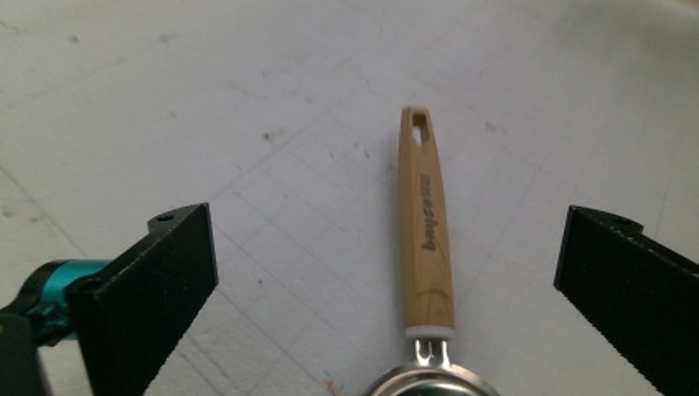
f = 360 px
Compute the depth of the wooden handle located at column 427, row 315 in camera coordinates. (in inches) Roughly is fine.
6 inches, roughly.
Am I right that the wooden handle located at column 427, row 315 is wider than 2 inches?
Nope
